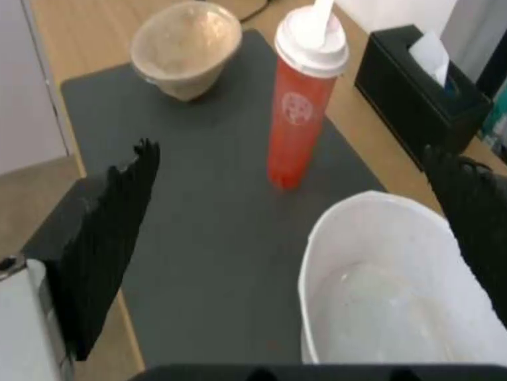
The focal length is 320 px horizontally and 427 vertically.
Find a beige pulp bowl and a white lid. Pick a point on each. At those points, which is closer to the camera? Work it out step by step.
Beige pulp bowl: at (181, 50), depth ≈ 57.8 cm
White lid: at (311, 43), depth ≈ 36.1 cm
Compare the depths: 36.1 < 57.8
Answer: white lid
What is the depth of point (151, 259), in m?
0.39
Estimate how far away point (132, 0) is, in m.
0.68
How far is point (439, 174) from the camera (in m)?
0.11
